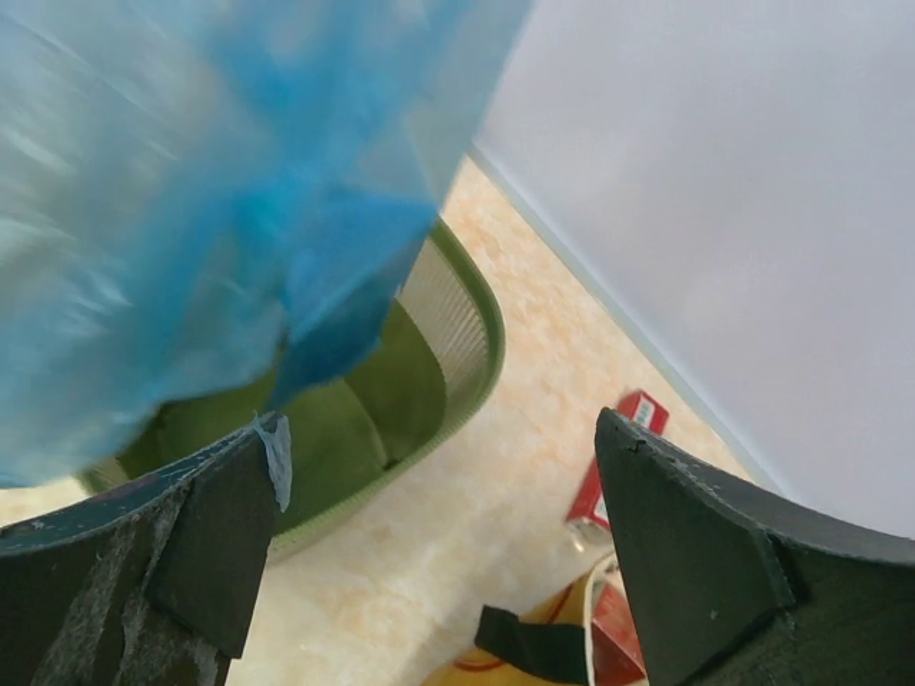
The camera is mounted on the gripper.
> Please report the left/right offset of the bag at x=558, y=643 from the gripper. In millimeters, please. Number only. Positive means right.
+64
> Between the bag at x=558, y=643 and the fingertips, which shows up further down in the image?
the bag at x=558, y=643
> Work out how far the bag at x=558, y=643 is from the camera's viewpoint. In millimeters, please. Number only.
331
